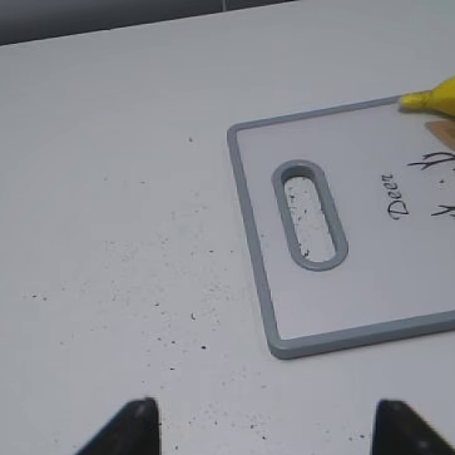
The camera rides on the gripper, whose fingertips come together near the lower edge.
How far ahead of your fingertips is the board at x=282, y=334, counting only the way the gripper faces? 0.238 metres
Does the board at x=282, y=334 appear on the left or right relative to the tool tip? right
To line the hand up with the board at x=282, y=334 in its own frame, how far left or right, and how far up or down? 0.014 metres to the right, then 0.088 metres down
